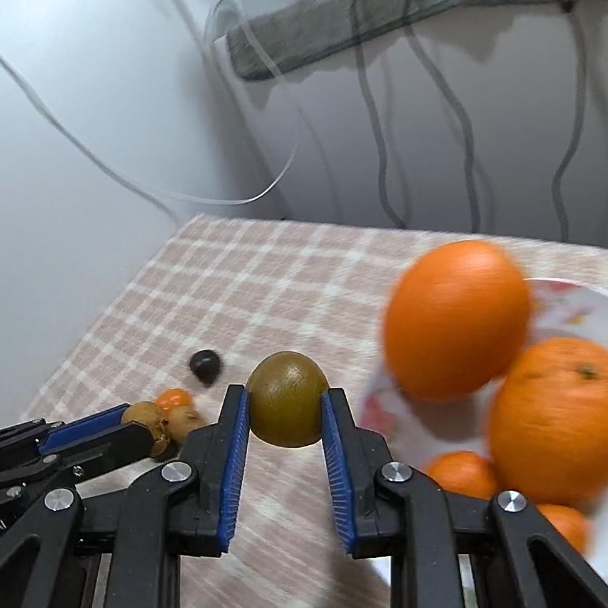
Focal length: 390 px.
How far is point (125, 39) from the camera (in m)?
0.370
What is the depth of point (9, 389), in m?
0.341
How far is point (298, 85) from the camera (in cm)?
44.6
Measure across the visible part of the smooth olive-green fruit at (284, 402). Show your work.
Real span ≈ 3.3 cm
Edge pixels: (277, 446), (293, 351)
Span in pixels = √((293 - 277)² + (446 - 351)²) = 96 px
